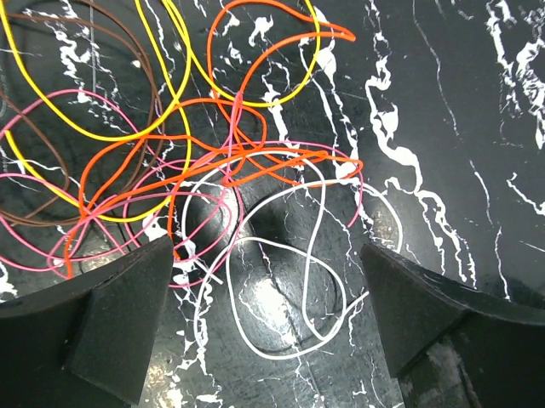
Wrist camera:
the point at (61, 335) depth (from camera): 68 mm.
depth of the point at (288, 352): 224 mm.
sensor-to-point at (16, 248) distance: 186 mm.
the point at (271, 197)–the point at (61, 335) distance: 150 mm.
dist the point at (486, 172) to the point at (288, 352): 205 mm.
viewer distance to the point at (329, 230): 229 mm.
